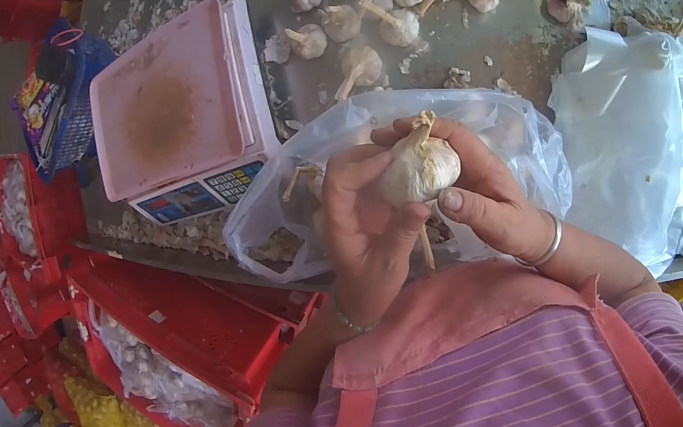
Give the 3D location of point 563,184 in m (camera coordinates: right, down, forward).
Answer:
(0.287, -0.033, 0.359)

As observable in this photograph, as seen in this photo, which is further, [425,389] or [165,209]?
[165,209]

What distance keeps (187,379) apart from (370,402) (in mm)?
557

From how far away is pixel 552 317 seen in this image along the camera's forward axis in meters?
0.202

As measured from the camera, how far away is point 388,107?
36.1 cm

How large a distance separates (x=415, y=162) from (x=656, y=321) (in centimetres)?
24.9

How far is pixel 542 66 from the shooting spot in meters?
0.381

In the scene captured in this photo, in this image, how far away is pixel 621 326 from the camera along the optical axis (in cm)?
16.9

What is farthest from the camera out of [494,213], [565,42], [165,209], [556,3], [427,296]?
[165,209]

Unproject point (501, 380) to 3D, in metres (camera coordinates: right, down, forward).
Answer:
(0.102, 0.113, 0.180)

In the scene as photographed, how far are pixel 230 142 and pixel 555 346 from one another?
16.04 inches

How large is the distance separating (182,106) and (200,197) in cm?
15.9

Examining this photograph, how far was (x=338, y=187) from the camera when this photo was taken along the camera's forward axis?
0.685 ft

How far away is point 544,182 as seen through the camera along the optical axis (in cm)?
33.7

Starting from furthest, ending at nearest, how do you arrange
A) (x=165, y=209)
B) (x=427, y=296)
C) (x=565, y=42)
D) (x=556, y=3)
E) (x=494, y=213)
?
(x=165, y=209), (x=565, y=42), (x=556, y=3), (x=427, y=296), (x=494, y=213)

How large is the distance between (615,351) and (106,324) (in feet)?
3.410

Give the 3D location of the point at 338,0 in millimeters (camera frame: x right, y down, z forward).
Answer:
(-13, -329, 437)

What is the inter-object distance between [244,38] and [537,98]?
435 mm

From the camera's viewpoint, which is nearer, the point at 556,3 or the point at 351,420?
the point at 351,420

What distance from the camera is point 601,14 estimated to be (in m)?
0.320

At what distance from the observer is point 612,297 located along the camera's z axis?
0.756 ft

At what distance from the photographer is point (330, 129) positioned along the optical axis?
351 millimetres
